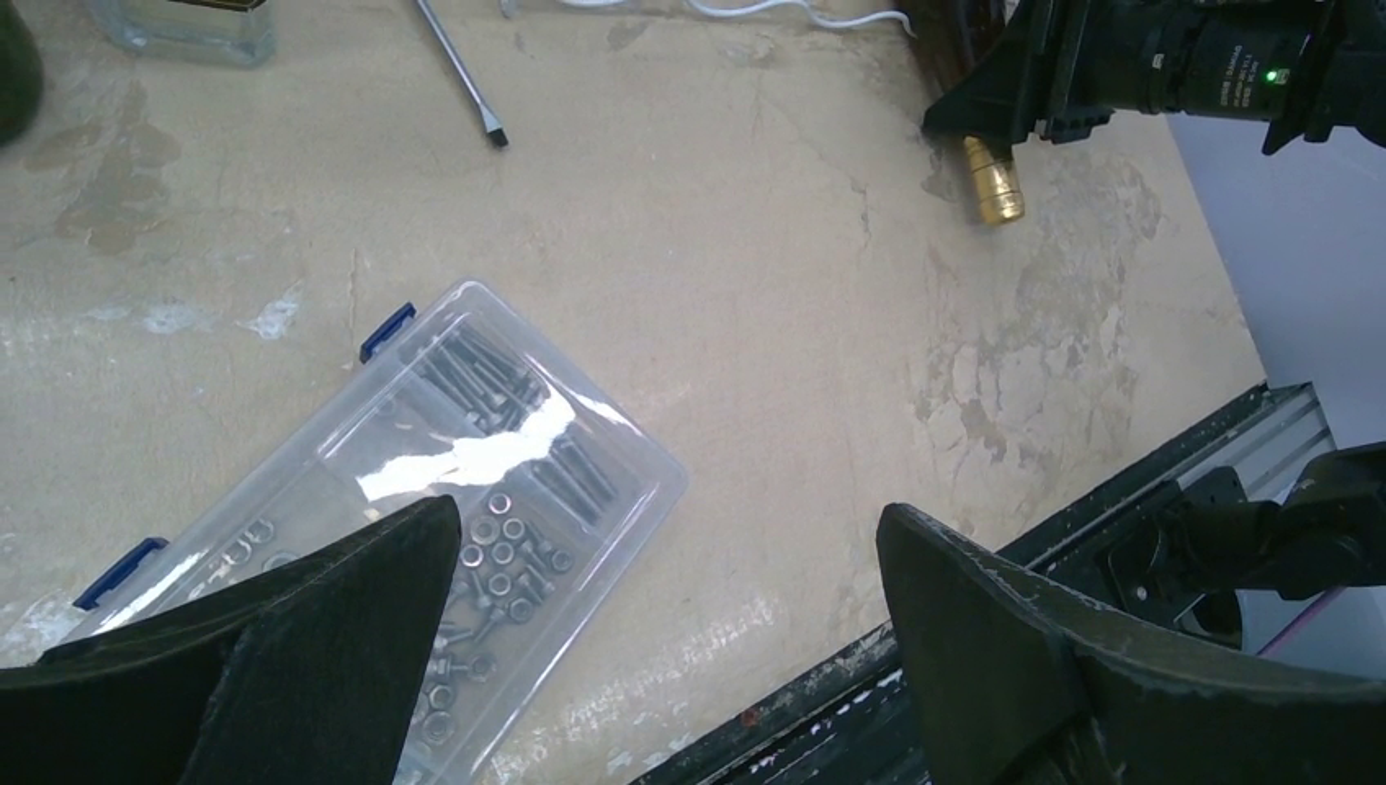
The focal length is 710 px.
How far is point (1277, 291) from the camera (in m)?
0.687
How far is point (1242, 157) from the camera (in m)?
0.680
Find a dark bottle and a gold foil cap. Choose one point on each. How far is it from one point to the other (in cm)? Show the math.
Dark bottle: pixel (945, 56), depth ≈ 50.1 cm
Gold foil cap: pixel (994, 167), depth ≈ 47.9 cm
Gap across the image ≈ 9.1 cm
Depth gap = 50.1 - 47.9 = 2.2 cm
Distance = √(gap across the image² + depth gap²) = √(9.1² + 2.2²) = 9.4 cm
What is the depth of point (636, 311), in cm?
37.7
